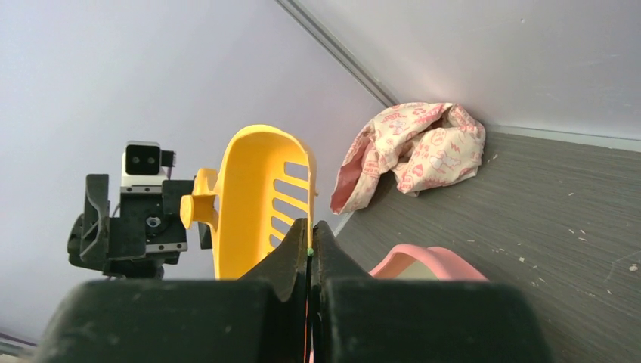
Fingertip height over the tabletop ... 42.6cm
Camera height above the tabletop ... 49.8cm
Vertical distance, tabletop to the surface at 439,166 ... 6.5cm
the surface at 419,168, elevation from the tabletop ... 7.6cm
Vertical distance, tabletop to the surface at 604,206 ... 0.0cm
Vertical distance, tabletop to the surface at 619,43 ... 17.2cm
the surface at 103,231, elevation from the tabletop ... 48.9cm
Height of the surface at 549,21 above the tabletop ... 22.2cm
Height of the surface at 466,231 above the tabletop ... 0.0cm
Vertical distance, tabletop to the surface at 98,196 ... 51.3cm
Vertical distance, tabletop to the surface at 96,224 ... 50.0cm
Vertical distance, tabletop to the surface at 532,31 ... 21.2cm
